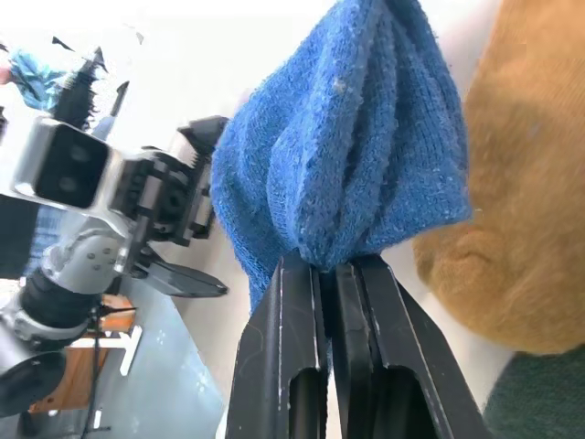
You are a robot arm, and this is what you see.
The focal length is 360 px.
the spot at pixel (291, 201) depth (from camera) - 8.5 centimetres
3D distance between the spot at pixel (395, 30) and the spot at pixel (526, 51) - 8.4 centimetres
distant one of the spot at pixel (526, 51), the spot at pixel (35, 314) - the spot at pixel (35, 314)
